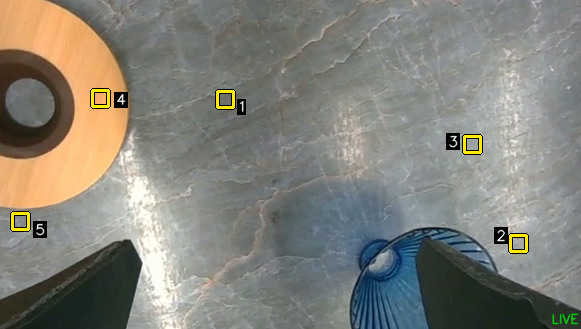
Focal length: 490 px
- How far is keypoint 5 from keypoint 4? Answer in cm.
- 10.1 cm or so.
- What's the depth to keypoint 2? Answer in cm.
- 39.0 cm.
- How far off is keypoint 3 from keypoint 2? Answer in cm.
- Roughly 9.3 cm in a straight line.
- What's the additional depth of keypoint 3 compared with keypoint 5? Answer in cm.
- by 5.8 cm
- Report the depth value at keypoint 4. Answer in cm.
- Close to 28.5 cm.
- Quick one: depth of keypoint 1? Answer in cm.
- 32.5 cm.
